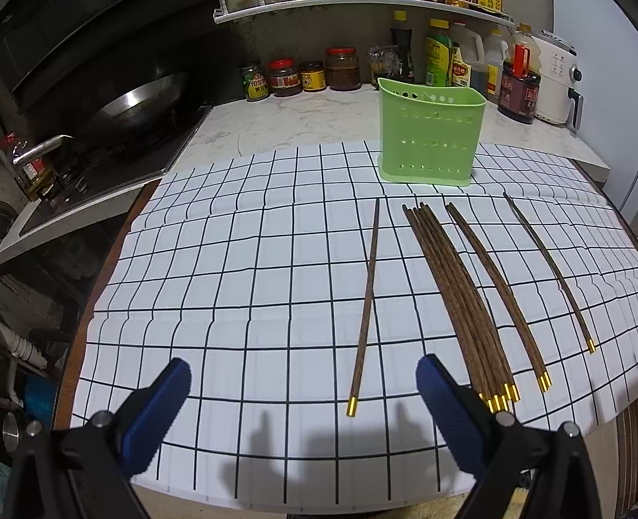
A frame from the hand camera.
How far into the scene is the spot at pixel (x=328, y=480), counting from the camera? The estimated depth of the spot at pixel (x=328, y=480) from the camera is 163 mm.
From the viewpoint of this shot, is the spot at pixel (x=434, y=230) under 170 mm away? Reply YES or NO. NO.
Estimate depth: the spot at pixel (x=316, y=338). The estimated depth of the spot at pixel (x=316, y=338) from the camera is 241 mm.
